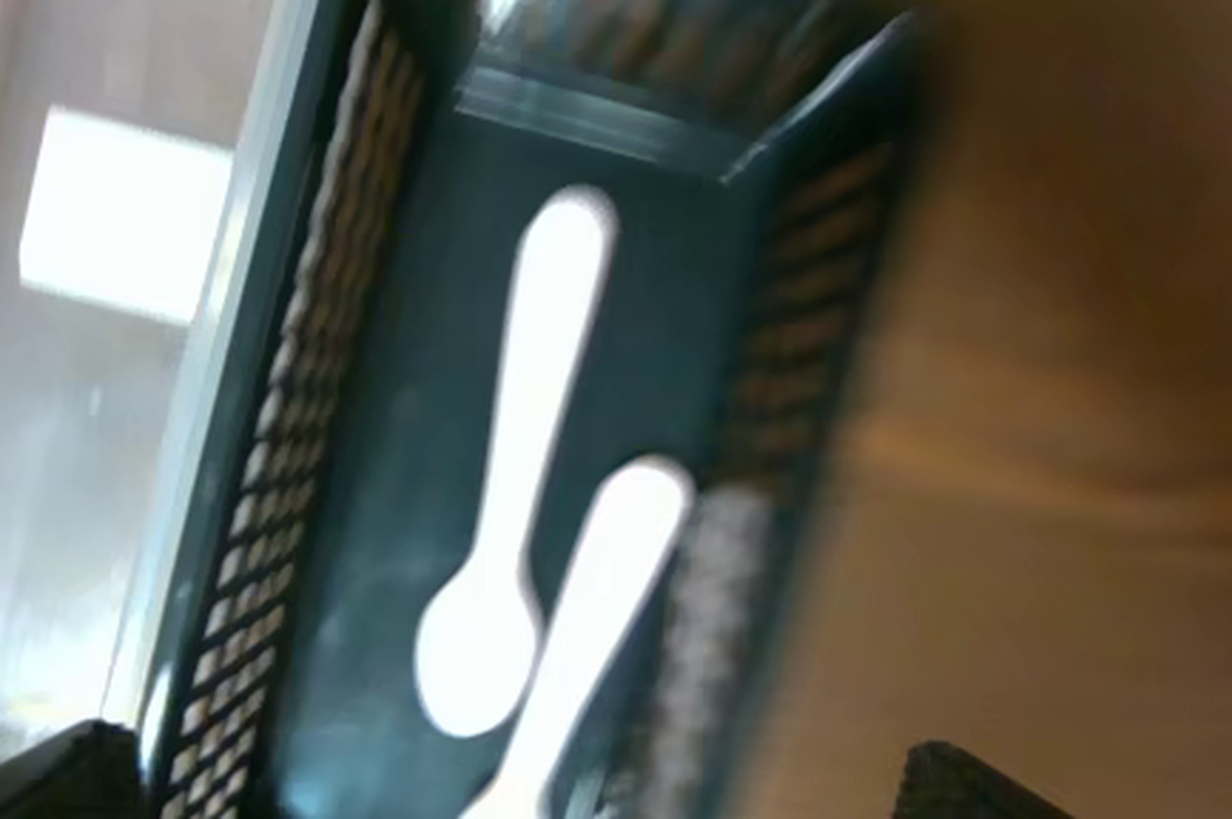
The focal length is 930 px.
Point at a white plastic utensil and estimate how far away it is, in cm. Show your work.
Pixel: (479, 624)
Opposite edges: (451, 735), (596, 191)
Apparent size = √((596 - 451)² + (735 - 191)²) = 563 px
Actual size ≈ 16.4 cm
Depth = focal length · actual size / apparent size = 930 · 16.4 / 563 = 27.1 cm
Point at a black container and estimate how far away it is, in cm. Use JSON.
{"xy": [701, 86], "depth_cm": 23.6}
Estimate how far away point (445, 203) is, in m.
0.264
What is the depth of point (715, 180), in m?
0.261
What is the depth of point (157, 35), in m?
0.266
